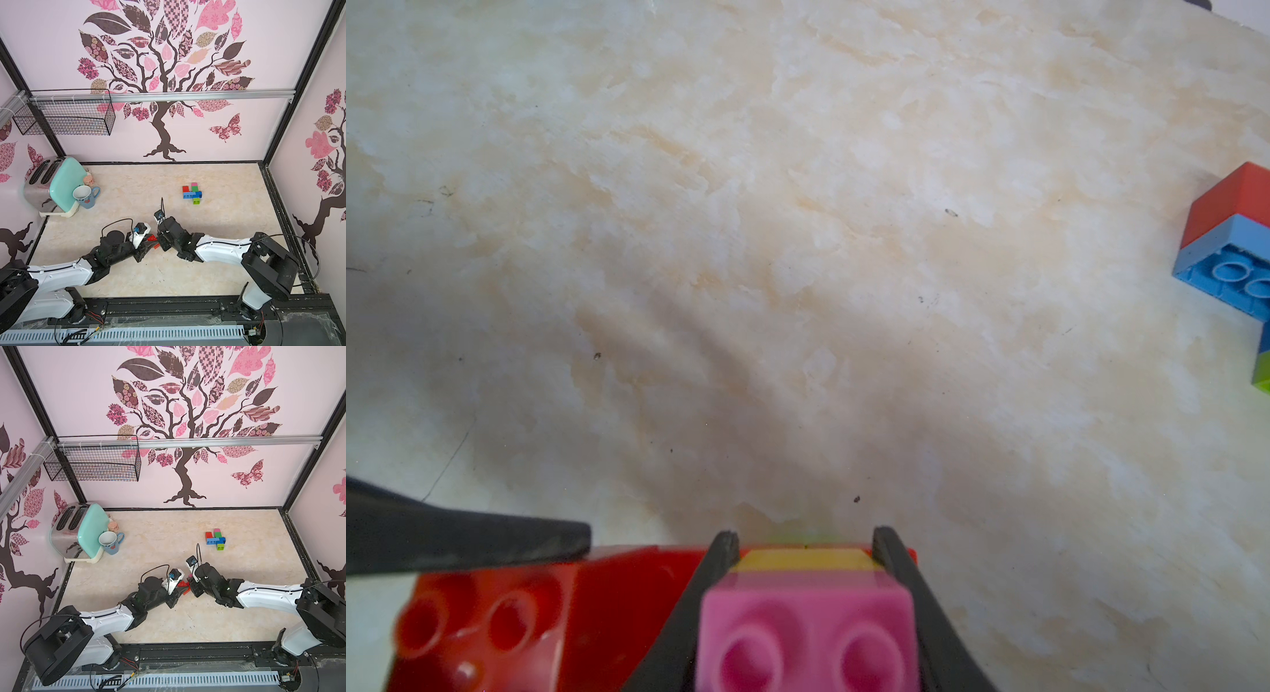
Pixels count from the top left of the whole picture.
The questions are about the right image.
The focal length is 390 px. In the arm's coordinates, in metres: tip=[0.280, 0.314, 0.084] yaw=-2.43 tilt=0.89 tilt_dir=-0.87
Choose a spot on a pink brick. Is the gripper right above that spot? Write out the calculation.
Pink brick: pixel (808, 635)
Spot straight below the gripper: (809, 554)
Error right in the image ~ -0.001 m
Error up in the image ~ -0.007 m
Image right, in the arm's axes = (cos(yaw), sin(yaw)) = (cos(-2.43), sin(-2.43)) = (-0.757, -0.653)
Image up, in the arm's axes = (-sin(yaw), cos(yaw)) = (0.653, -0.757)
Move = error right * image right + error up * image up = -0.001 * (-0.757, -0.653) + (-0.007) * (0.653, -0.757) = (-0.004, 0.006) m
Goal = tip + move = (0.280, 0.314) + (-0.004, 0.006) = (0.276, 0.320) m
Distance to move = sqrt((-0.004)**2 + 0.006**2) = 0.007 m
Lined up (within 0.02 m)? 0.007 < 0.02, so yes
